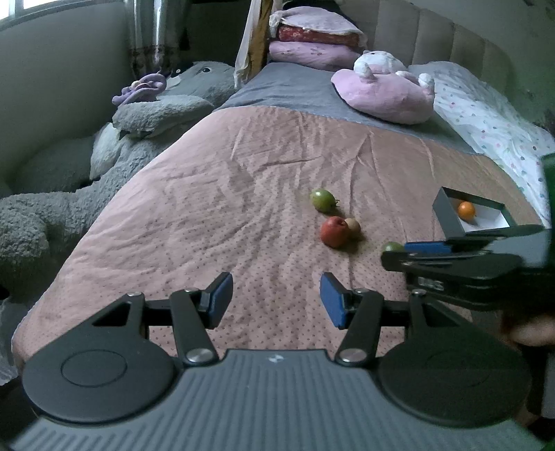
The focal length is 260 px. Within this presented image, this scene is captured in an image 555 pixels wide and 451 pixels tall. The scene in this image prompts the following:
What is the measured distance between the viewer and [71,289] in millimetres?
205

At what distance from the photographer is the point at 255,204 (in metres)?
0.35

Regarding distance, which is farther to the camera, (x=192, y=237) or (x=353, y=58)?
(x=353, y=58)

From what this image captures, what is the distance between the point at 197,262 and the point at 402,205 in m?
0.32

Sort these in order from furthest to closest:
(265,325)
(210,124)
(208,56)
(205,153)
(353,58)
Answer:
(208,56) > (353,58) > (210,124) > (205,153) > (265,325)

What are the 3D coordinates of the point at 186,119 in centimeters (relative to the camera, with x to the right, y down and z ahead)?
(-32.6, -35.4, 85.0)

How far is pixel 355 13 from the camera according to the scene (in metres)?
1.37

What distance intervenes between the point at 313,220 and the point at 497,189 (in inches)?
21.03

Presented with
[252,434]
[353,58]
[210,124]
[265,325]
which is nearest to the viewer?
[252,434]

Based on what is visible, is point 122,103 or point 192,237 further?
point 122,103

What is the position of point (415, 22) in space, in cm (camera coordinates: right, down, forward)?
(103.9, -146.6, 132.2)

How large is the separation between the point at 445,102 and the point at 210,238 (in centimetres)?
124.4

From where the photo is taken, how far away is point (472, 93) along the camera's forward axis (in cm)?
104.6

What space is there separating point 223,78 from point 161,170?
1.02 m

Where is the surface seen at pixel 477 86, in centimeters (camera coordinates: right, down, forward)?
(131.1, -85.5, 114.2)

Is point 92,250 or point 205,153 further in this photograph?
point 205,153

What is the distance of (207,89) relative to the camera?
1.11m

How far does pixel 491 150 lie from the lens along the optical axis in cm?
64.7

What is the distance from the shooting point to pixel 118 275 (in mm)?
232

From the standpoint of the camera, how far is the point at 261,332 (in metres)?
0.22

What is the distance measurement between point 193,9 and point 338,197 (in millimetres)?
1837

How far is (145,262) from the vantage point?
25.3 centimetres

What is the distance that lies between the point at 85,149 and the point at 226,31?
1297 millimetres
